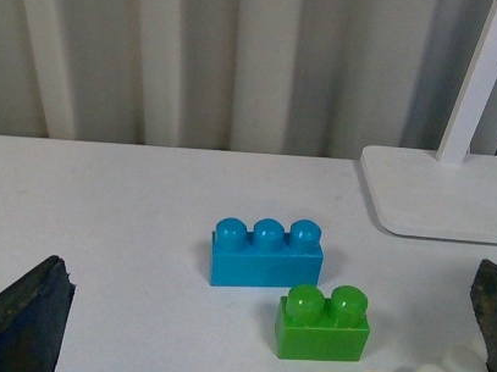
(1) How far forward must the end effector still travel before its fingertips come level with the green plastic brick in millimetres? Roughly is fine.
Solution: Around 176 millimetres forward.
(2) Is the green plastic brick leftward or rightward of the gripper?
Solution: The answer is right.
